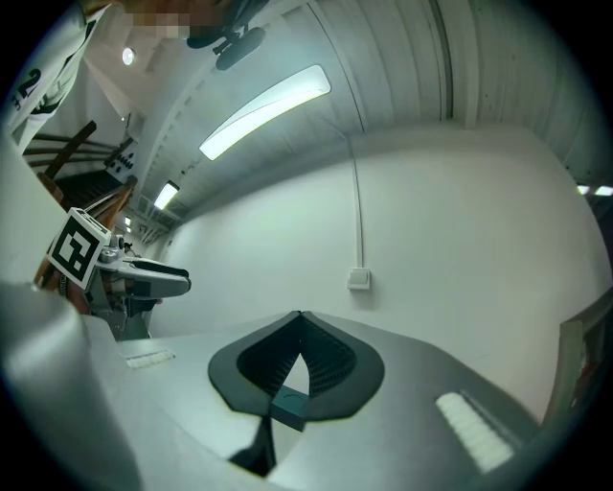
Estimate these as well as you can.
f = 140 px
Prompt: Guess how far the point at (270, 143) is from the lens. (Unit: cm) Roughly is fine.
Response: 126 cm

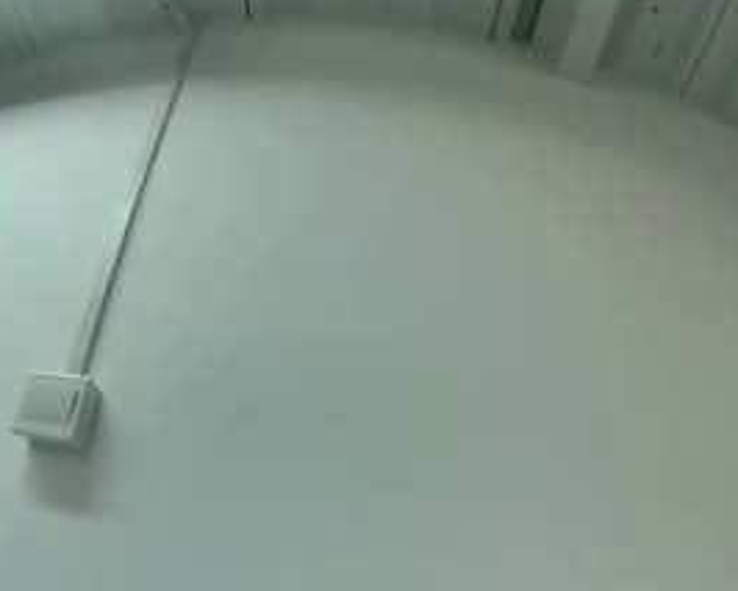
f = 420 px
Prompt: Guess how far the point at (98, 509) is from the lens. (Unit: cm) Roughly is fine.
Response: 35 cm

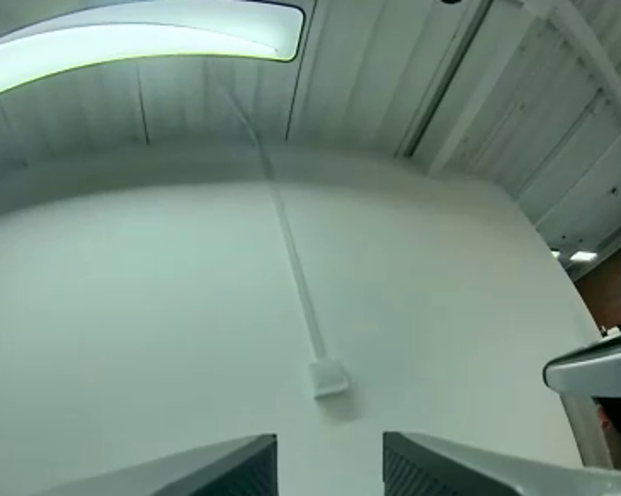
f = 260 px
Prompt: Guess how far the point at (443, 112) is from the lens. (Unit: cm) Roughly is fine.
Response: 136 cm

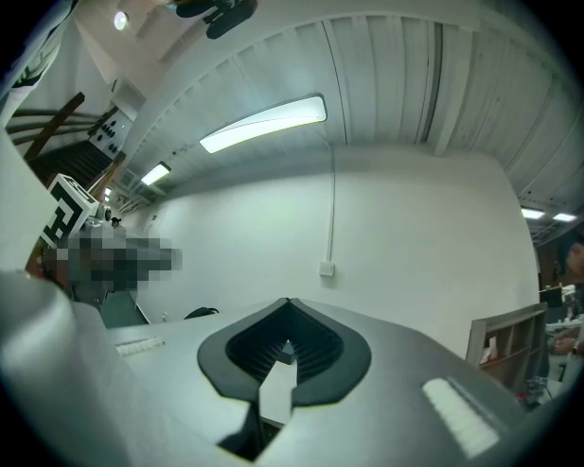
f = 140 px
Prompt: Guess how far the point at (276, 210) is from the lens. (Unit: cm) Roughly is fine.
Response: 123 cm

